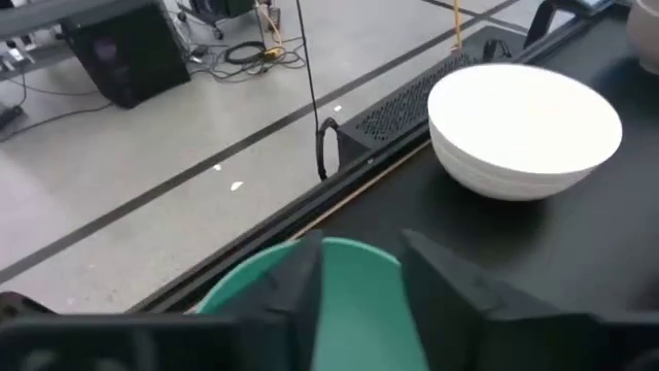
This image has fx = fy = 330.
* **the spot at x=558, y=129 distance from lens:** 31cm
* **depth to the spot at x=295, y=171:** 150cm
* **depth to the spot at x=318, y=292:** 9cm
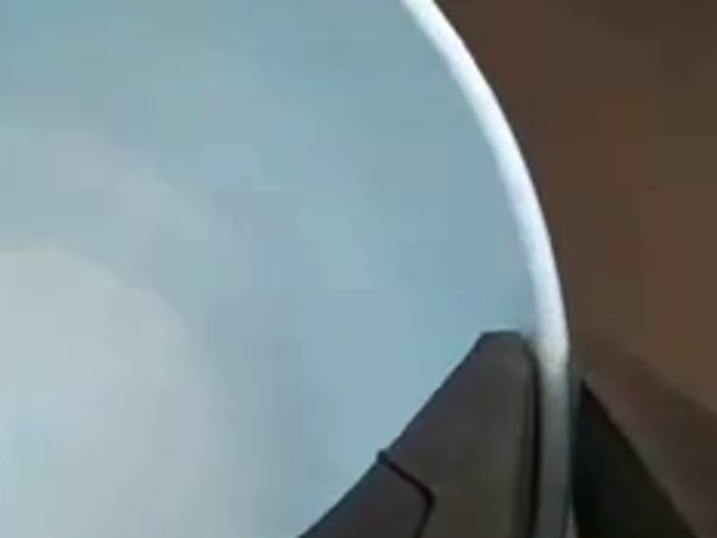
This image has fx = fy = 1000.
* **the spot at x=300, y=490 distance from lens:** 16cm
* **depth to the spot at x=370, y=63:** 13cm
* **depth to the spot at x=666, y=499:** 7cm
